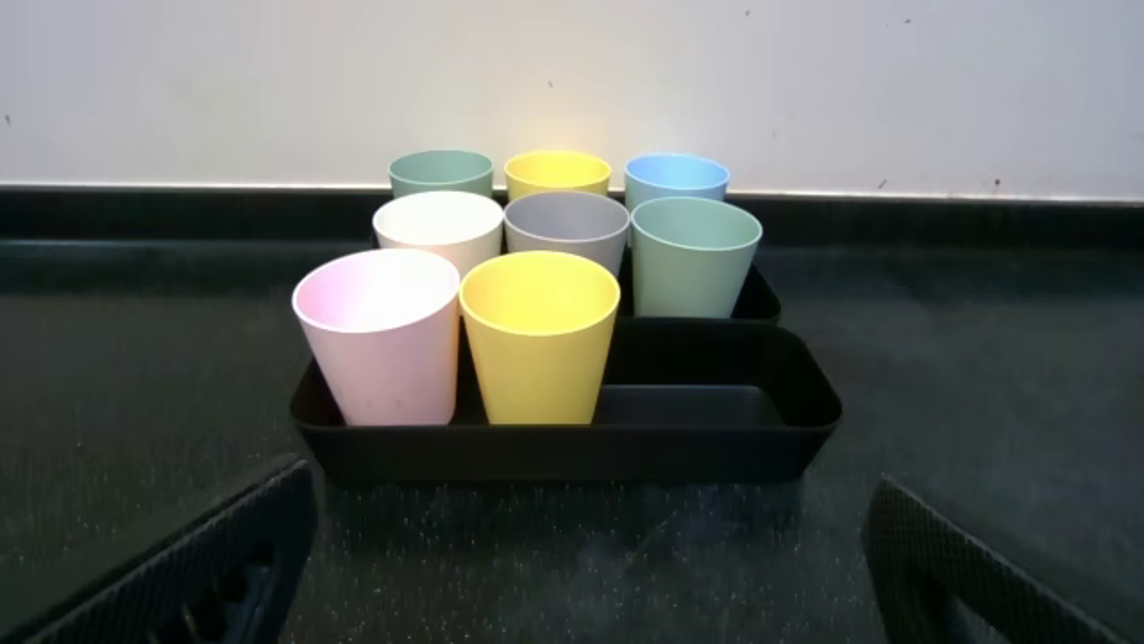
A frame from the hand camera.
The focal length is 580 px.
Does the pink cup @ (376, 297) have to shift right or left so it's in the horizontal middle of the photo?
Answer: Right
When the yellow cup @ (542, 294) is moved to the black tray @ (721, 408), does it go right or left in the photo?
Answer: Right
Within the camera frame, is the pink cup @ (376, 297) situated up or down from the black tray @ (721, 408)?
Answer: Up
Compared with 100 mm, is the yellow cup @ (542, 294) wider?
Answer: No
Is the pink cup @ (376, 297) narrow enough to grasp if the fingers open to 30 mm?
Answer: No
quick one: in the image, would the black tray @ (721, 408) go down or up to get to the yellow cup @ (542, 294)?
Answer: Up
